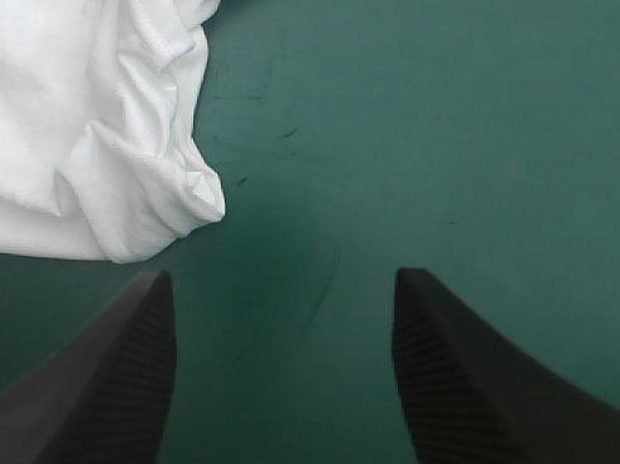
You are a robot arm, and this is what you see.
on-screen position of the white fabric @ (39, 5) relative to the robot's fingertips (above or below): Above.
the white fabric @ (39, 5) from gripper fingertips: 8.8 inches.
